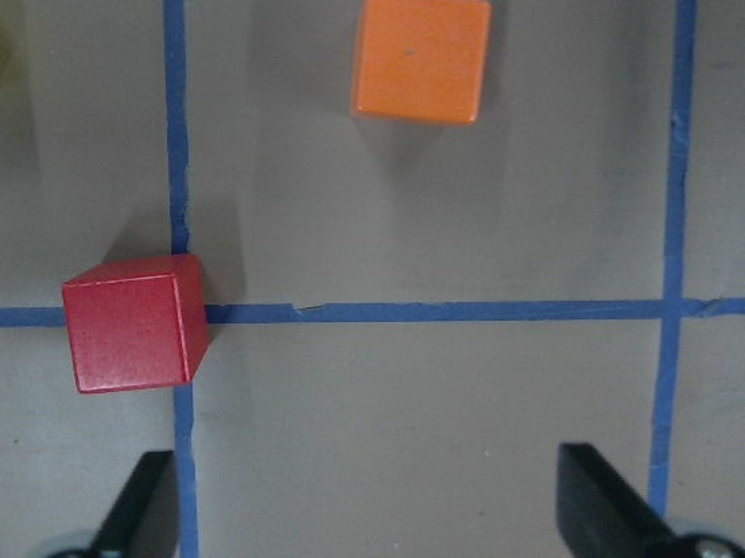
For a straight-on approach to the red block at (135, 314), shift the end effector 88 mm to the left and 13 mm up.
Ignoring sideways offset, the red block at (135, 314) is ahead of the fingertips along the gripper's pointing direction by 103 mm.
